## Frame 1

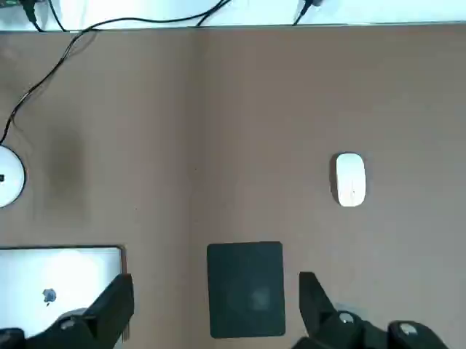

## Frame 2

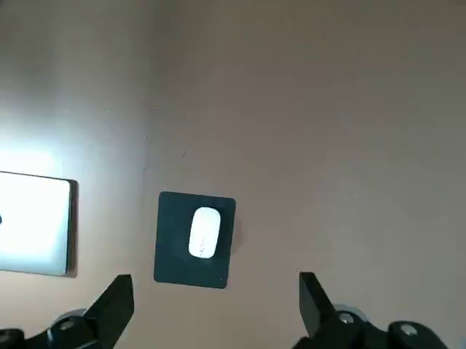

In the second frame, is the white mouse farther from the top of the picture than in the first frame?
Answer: yes
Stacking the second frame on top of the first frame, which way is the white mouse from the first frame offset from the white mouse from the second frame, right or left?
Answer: right
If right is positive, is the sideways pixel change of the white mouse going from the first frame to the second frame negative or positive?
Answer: negative
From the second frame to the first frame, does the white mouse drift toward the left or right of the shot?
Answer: right
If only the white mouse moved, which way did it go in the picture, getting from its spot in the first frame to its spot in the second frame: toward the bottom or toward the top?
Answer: toward the bottom
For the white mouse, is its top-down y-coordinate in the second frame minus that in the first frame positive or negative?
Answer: positive
